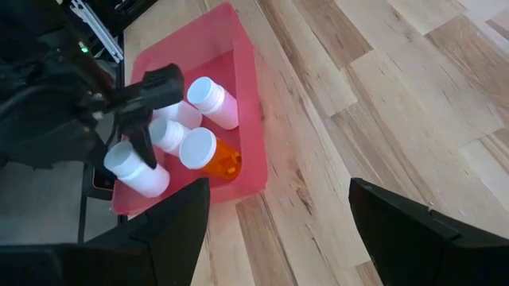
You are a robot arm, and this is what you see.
In order to align with the red basket near (209, 47), should the arm translate left or right?
left

To point the jaws dead-on at the white bottle near (209, 98), how much should they move horizontally and vertically in the gripper's own frame, in centimeters?
left 6.7, up 0.2

How much up or down, in tool terms, separates the jaws' aim from the red basket near (209, 47), in centimeters?
up 5.5

How far must you still advance to be level with the red basket near (209, 47), in centimeters?
32.9

I need the approach-axis distance from the fingertips to the white bottle near (209, 98). (Unit: centimeters)
19.4

